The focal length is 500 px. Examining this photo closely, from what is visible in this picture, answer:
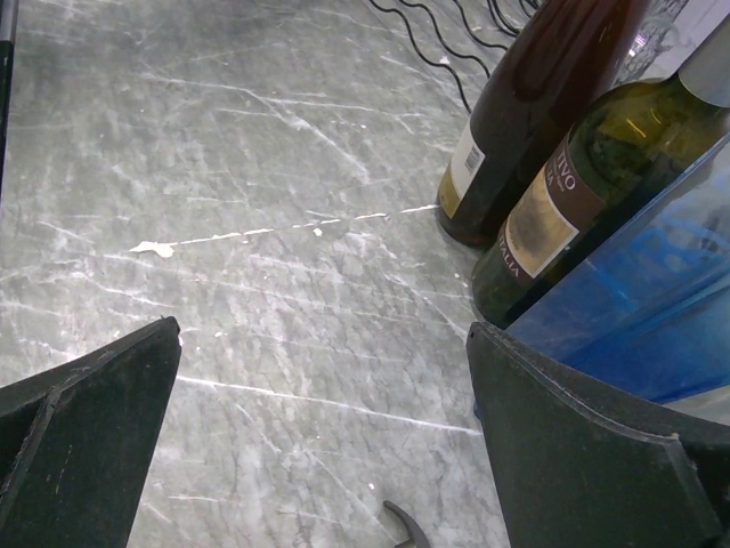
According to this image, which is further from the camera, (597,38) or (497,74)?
(497,74)

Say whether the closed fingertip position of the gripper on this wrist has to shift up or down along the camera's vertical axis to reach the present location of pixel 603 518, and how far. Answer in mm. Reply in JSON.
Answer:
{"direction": "down", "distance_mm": 18}

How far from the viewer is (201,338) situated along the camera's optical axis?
0.365m

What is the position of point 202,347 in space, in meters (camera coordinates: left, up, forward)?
(0.121, -0.055, 0.362)

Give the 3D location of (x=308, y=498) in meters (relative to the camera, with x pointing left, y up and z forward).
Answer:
(0.038, -0.149, 0.328)

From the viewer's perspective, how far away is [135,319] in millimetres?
364

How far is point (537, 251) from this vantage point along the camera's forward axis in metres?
0.310

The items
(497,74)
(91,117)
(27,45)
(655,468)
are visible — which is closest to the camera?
(655,468)

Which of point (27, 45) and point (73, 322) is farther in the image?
point (27, 45)

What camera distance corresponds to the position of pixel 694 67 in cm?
21.6

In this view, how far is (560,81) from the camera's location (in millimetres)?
288

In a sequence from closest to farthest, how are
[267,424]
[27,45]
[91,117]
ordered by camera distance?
1. [267,424]
2. [91,117]
3. [27,45]

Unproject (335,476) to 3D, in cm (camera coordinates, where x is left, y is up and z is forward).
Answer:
(2.0, -13.8, 33.6)

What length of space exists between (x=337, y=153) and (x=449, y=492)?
0.982ft

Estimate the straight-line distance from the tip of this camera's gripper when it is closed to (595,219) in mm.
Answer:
185

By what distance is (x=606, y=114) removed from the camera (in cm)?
25.6

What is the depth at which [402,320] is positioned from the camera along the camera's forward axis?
15.52 inches

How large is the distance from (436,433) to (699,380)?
0.180 m

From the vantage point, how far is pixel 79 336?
35.2 cm

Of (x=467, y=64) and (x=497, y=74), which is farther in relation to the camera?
(x=467, y=64)

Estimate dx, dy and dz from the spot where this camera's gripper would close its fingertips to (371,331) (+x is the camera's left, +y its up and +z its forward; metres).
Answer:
(-0.018, -0.027, 0.238)

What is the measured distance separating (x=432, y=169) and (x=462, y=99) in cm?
9.3

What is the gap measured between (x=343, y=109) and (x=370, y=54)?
0.282ft

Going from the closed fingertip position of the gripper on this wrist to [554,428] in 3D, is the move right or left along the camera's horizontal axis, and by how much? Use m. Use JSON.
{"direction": "right", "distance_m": 0.048}

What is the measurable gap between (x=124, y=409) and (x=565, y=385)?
95mm

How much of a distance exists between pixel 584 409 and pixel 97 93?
0.511m

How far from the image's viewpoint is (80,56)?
0.473 metres
